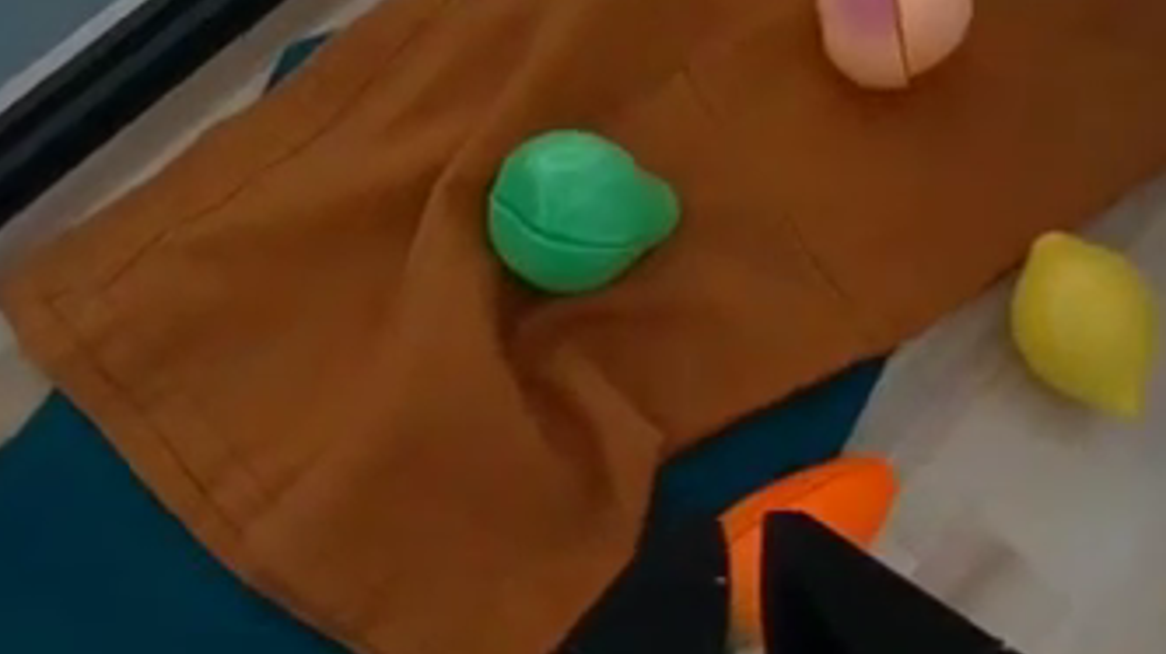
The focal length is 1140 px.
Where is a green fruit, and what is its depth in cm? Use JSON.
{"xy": [579, 211], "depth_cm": 34.2}
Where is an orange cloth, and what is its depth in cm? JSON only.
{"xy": [320, 403], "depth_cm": 35.7}
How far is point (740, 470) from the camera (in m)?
0.364
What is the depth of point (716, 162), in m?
0.388
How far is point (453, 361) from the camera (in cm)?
34.1
